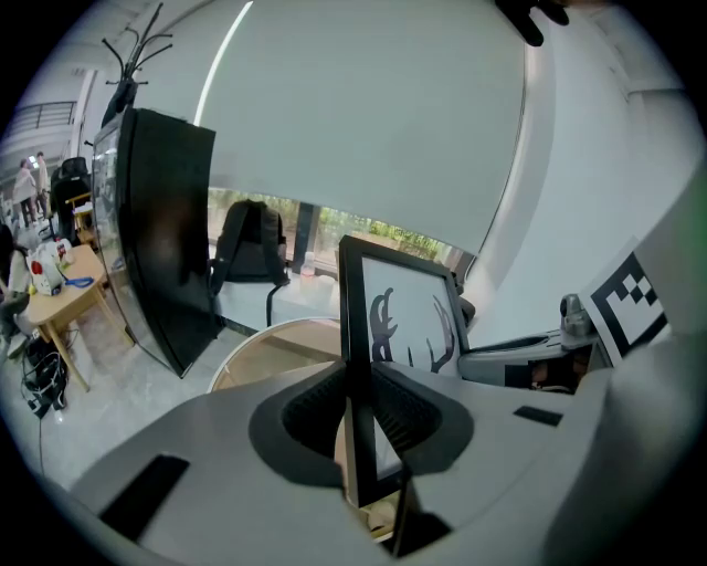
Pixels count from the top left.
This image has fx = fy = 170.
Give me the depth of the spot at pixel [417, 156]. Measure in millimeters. 572 mm
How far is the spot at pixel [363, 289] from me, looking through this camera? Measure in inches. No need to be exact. 5 in
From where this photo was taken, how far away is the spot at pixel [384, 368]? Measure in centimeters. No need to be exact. 10 cm
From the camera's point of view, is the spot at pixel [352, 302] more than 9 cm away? yes
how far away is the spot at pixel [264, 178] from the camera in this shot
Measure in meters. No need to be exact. 0.65 m
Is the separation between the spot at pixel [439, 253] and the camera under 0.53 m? no
